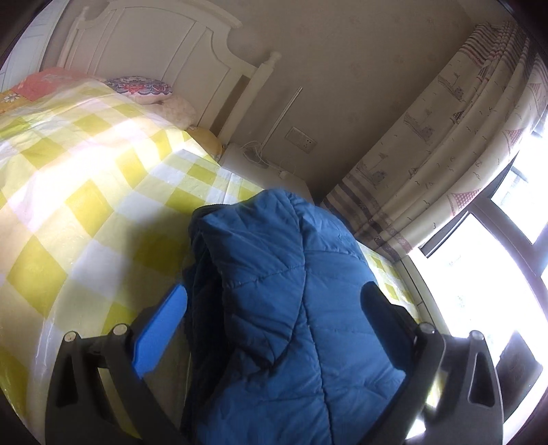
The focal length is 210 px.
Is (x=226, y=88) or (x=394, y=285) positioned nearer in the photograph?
(x=394, y=285)

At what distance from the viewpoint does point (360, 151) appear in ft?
4.038

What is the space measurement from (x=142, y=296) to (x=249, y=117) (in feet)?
3.674

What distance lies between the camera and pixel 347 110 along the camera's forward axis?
106.5 centimetres

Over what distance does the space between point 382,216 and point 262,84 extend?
885mm

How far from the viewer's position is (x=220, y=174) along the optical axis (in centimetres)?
44.3

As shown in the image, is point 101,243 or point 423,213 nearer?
point 101,243

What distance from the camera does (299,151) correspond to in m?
1.227

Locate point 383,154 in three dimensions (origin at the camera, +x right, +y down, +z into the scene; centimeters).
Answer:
(57.1, -36.5, 95.3)

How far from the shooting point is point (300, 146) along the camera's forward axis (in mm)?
1206

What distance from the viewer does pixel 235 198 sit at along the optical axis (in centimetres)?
41.0

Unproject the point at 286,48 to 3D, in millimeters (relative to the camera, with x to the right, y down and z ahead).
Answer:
(70, -937, 830)

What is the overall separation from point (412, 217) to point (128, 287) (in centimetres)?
87.6

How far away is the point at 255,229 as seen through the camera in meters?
0.191

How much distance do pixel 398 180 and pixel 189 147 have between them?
0.945 meters

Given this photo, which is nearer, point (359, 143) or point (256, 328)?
point (256, 328)

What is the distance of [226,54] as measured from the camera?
804 mm

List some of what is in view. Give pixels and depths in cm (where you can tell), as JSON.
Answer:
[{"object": "white nightstand", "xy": [259, 171], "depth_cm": 96.0}, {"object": "white headboard", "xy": [164, 45]}, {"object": "printed curtain", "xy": [445, 154], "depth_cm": 64.1}, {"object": "patterned cushion", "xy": [138, 87], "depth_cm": 58.4}, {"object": "bed", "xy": [85, 205]}, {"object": "folded blue padded jacket", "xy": [291, 308]}]
